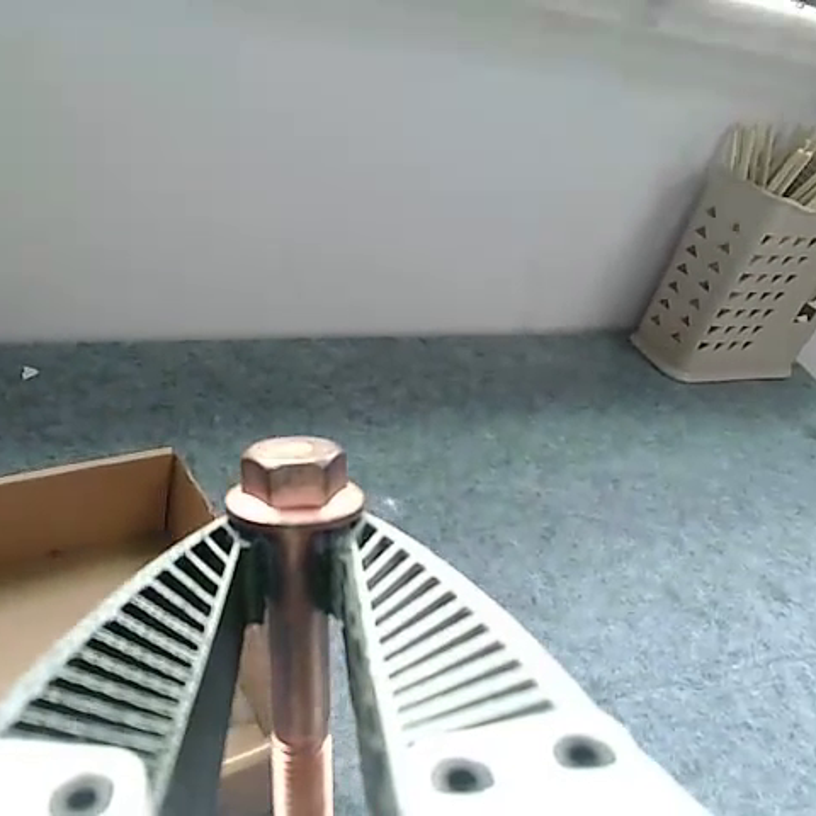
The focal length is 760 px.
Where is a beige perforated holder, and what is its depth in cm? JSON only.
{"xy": [760, 257], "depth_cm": 56.3}
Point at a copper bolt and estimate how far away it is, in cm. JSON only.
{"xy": [296, 493], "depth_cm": 12.0}
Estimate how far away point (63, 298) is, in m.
0.472
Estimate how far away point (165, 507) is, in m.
0.374
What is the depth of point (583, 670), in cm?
37.2
